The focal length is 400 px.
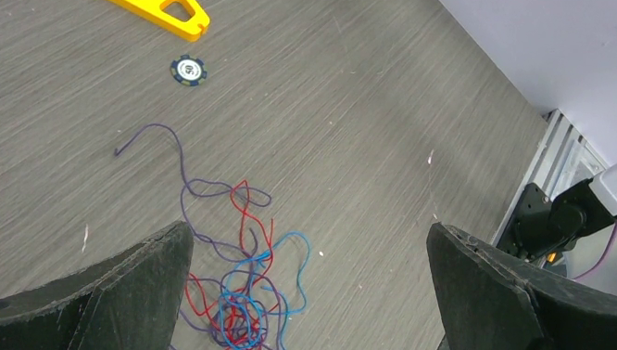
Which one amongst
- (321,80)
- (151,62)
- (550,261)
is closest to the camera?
(151,62)

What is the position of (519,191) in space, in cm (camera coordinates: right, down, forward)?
(34.7, 2.8, 64.2)

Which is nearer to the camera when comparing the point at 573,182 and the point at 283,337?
the point at 283,337

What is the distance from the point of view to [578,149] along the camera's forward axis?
0.749 meters

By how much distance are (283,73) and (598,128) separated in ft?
2.062

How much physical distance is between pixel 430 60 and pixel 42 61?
21.07 inches

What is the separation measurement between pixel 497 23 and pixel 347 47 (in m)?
0.341

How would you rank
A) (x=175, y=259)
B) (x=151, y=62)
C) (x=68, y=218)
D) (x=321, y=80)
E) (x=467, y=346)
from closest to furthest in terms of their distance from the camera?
(x=467, y=346)
(x=175, y=259)
(x=68, y=218)
(x=151, y=62)
(x=321, y=80)

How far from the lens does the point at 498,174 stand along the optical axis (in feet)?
2.088

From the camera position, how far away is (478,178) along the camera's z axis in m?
0.613

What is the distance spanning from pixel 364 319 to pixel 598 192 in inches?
12.91

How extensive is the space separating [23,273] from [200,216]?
6.17 inches

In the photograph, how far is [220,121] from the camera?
469mm

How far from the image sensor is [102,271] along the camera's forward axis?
0.096m

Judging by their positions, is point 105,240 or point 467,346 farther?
point 105,240

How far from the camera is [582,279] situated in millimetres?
633

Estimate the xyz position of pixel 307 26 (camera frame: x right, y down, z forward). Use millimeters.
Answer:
(-1, -210, 570)

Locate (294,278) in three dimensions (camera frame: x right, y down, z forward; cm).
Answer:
(-1.5, 11.5, 44.3)

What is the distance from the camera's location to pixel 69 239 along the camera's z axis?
370mm

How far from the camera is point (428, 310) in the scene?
498 millimetres

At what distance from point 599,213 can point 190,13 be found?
1.840 ft

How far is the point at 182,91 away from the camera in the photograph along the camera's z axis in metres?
0.461

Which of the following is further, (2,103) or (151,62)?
(151,62)
